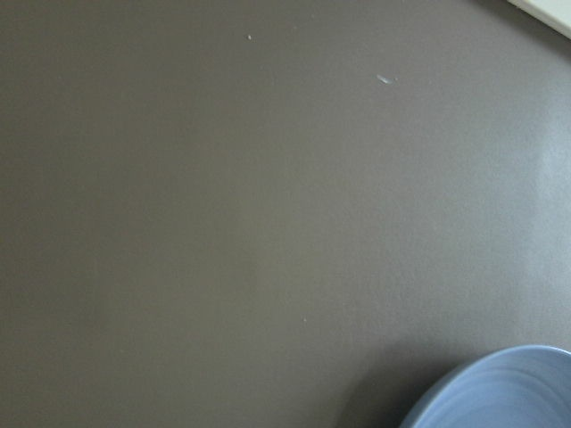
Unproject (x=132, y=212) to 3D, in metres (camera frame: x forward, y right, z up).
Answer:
(0.208, -0.077, 0.002)

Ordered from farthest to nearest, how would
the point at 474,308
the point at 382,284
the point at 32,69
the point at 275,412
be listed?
the point at 474,308, the point at 382,284, the point at 275,412, the point at 32,69

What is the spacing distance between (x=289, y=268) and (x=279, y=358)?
50mm

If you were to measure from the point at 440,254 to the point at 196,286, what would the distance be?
15.9cm

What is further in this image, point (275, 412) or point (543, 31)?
point (543, 31)

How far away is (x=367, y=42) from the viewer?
0.865ft

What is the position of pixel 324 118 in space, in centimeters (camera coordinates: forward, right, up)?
(25.0, 2.3, 5.9)

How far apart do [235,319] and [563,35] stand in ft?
1.11

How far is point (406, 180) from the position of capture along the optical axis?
0.879 ft

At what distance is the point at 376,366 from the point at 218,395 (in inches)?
3.81

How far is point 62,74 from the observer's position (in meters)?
0.20

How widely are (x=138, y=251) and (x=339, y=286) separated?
0.377 feet

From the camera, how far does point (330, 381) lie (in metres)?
0.24

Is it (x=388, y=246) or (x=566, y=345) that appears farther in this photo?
(x=566, y=345)

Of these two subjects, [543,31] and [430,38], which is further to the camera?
[543,31]

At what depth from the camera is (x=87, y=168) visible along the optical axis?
202 millimetres

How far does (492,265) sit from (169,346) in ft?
0.72

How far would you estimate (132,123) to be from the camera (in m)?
0.21

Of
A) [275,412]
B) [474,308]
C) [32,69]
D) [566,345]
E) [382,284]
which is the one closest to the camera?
[32,69]

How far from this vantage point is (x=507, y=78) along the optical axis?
30.5 centimetres

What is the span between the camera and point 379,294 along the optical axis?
0.26m

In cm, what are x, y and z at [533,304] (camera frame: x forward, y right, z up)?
(30.0, 18.0, -6.4)

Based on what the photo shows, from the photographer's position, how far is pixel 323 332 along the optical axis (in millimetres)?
241
